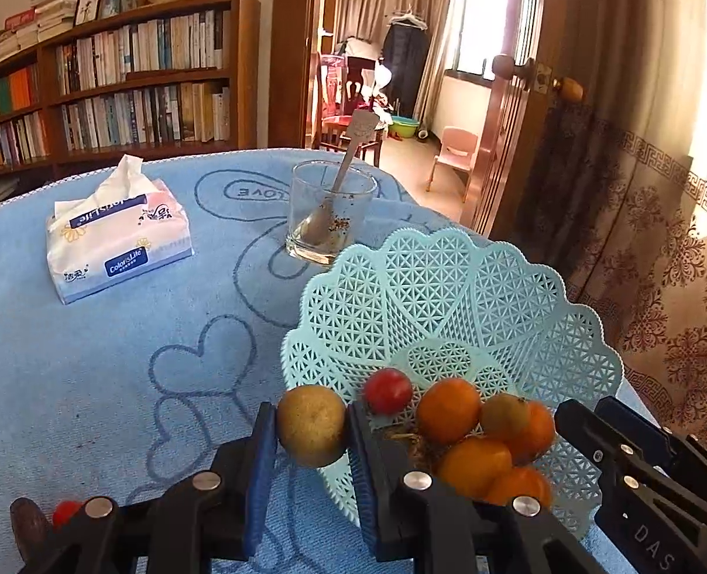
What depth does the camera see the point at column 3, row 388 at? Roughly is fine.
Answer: About 0.15m from the camera.
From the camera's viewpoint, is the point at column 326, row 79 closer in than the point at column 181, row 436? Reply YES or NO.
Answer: NO
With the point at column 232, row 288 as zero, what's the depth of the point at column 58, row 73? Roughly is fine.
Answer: Around 0.58m, I think.
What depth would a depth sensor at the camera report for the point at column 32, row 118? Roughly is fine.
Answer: That's 0.93m.
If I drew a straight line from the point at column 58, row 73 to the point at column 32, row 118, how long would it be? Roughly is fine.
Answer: Estimated: 0.25m.
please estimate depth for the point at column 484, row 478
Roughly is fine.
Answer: The depth is 0.15m.
